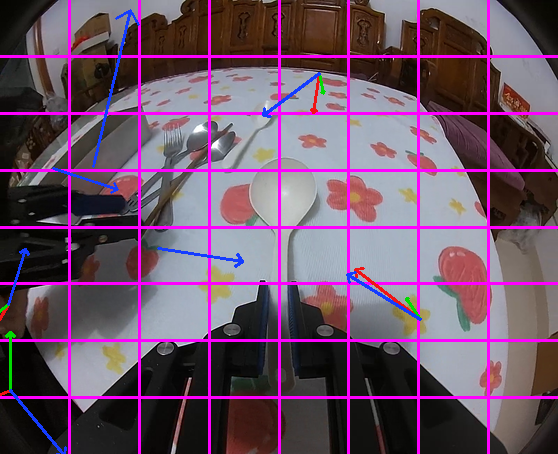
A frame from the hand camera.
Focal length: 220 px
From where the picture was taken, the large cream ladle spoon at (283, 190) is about 16.9 centimeters away.
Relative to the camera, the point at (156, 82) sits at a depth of 58.9 centimeters.
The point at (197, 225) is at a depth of 17.3 centimeters.
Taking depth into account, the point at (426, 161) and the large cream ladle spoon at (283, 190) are 22.0 centimeters apart.
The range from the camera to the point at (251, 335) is 7.6 centimeters.
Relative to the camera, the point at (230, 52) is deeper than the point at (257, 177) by 78.0 centimeters.
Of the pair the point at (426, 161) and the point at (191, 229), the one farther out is the point at (426, 161).
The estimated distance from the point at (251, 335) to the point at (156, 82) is 95.4 centimeters.
